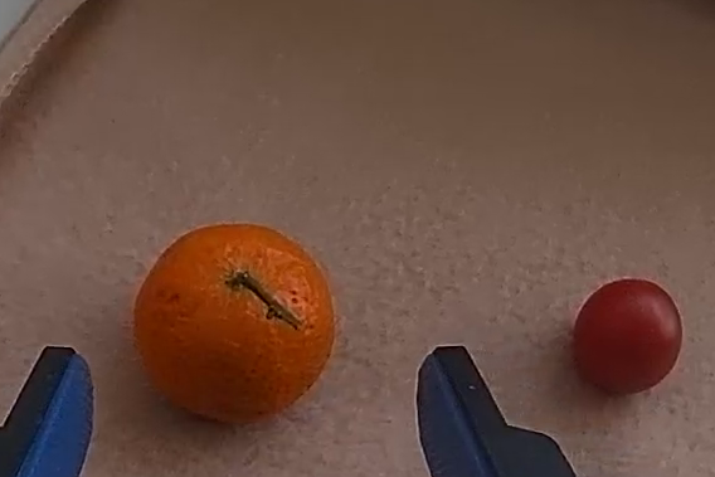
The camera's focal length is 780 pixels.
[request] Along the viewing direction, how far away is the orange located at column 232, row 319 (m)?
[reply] 0.126 m.
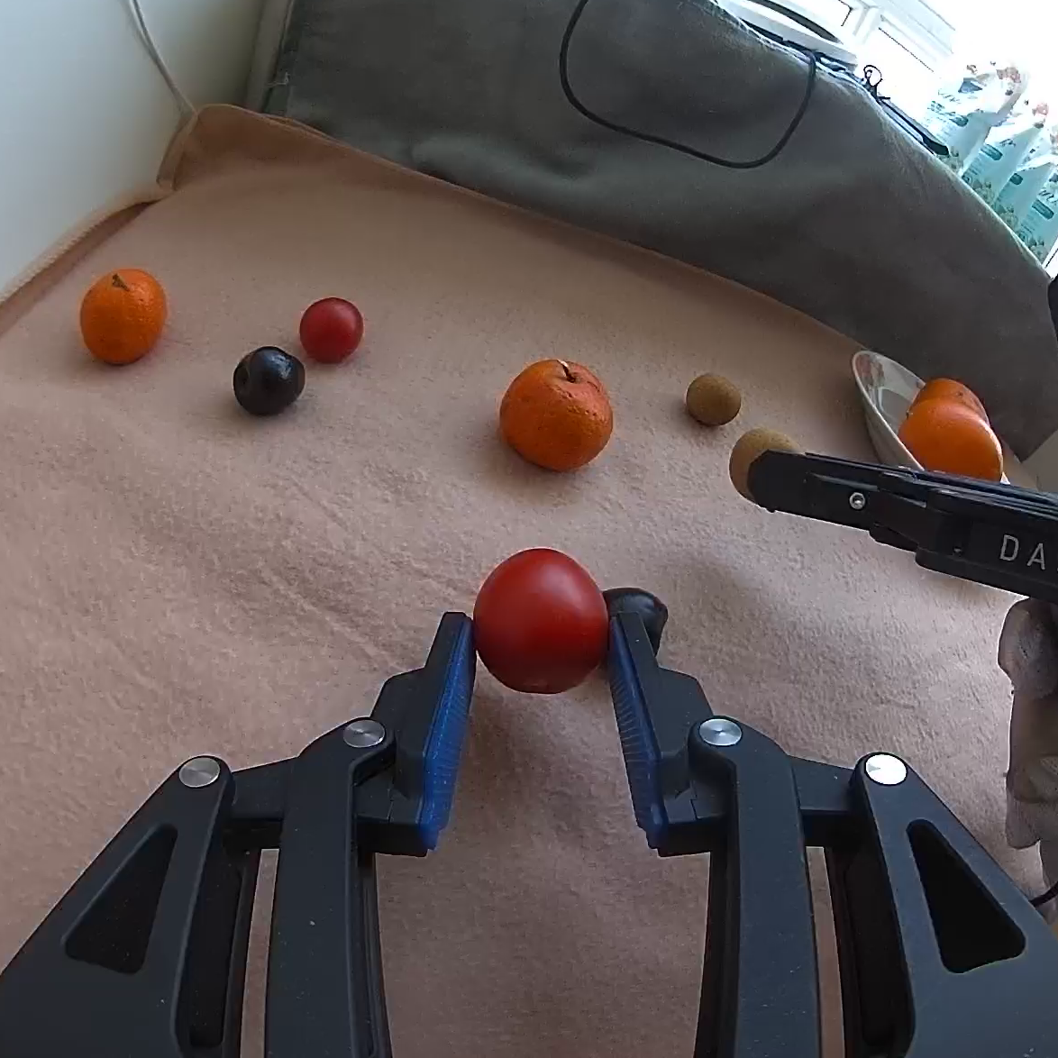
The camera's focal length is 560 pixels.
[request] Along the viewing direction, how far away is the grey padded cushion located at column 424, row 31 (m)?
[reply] 0.252 m.
